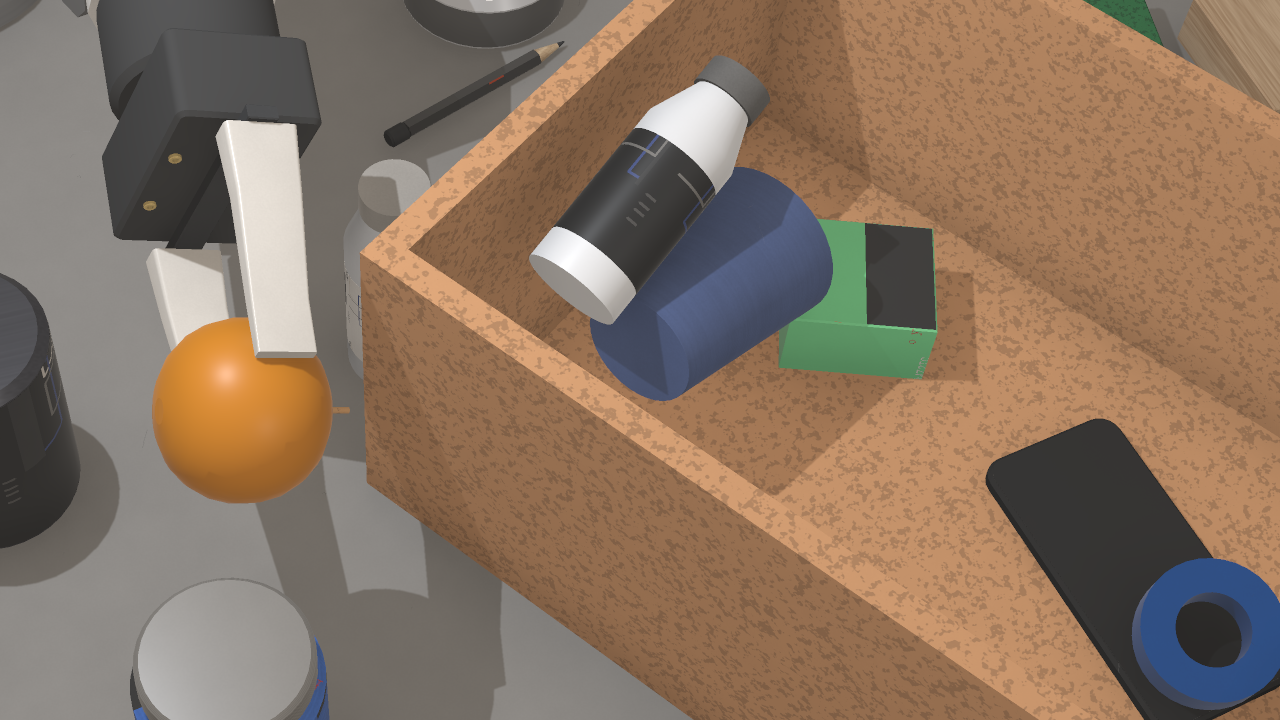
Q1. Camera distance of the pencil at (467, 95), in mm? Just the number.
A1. 1107

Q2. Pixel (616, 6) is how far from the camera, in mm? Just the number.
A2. 1160

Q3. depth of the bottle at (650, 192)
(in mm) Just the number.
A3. 900

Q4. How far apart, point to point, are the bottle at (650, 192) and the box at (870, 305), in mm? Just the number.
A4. 157

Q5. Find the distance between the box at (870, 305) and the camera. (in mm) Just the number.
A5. 1013

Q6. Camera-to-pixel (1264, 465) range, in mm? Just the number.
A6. 1030

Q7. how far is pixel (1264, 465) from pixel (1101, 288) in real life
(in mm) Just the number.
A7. 110

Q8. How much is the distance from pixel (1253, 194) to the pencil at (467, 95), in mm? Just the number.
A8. 384

